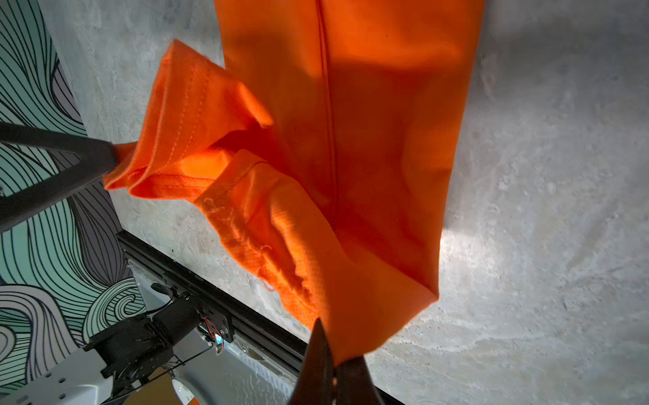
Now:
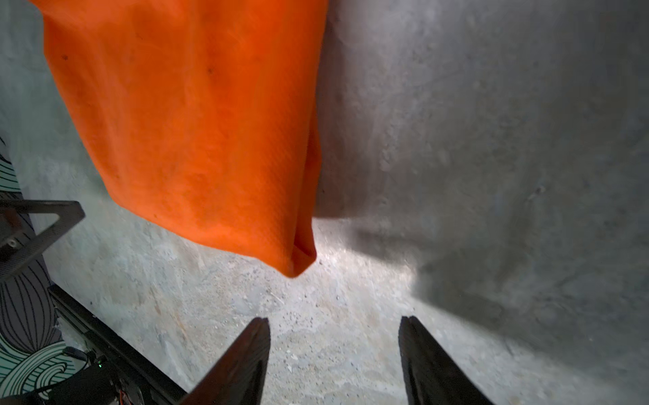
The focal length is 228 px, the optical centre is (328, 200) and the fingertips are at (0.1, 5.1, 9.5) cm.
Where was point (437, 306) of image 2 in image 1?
[518, 276]
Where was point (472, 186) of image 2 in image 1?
[567, 208]
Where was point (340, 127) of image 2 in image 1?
[471, 154]
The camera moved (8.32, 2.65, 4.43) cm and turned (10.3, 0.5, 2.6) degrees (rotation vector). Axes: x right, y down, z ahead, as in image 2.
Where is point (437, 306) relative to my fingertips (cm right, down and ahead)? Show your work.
Match in image 1: (518, 276)
Lens distortion: small
Without the rotation = (518, 276) rotated by (-10.3, -0.5, -2.6) degrees = (534, 315)
Shift in x = 534 - 437 = 97 px
Pixels from centre = 534 - 328 = 206 px
Depth = (focal length * move right - pixels from centre * move ahead) / shift = (228 * 8.32 - 206 * 4.43) / 97 = (1896.96 - 912.58) / 97 = 984.38 / 97 = 10.1 cm
Right of the camera ≈ 4.9 cm
Down from the camera ≈ 4.5 cm
Offset = (right, down, depth) - fingertips = (4.9, 4.5, 10.1) - (0.1, 5.1, 9.5) = (4.8, -0.6, 0.6) cm
Is that point where the fingertips would close? maybe
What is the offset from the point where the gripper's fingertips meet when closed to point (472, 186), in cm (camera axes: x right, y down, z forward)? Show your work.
Match in image 1: (567, 208)
Lens distortion: small
Without the rotation = (567, 208) rotated by (-10.3, -0.5, -2.6) degrees = (568, 238)
Shift in x = 568 - 472 = 96 px
Pixels from centre = 568 - 328 = 240 px
Depth = (focal length * move right - pixels from centre * move ahead) / shift = (228 * 8.32 - 240 * 4.43) / 96 = (1896.96 - 1063.2) / 96 = 833.76 / 96 = 8.7 cm
Right of the camera = (x - centre x) * depth / focal length = (472 - 328) * 8.7 / 228 = 5.5 cm
Down from the camera = (y - centre y) * depth / focal length = (186 - 200) * 8.7 / 228 = -0.5 cm
Offset = (right, down, depth) - fingertips = (5.5, -0.5, 8.7) - (0.1, 5.1, 9.5) = (5.4, -5.6, -0.8) cm
Is that point where the fingertips would close? no
